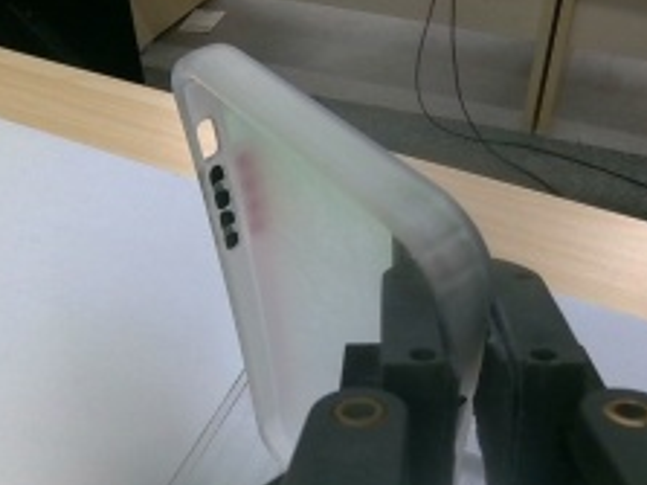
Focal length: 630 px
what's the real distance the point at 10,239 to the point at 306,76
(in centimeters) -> About 153.7 cm apart.
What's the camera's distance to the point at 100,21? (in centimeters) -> Around 135.1 cm.
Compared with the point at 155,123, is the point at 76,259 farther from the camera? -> nope
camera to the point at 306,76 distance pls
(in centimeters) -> I'd estimate 183.7 cm.
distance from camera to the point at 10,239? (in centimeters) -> Depth: 37.8 cm.
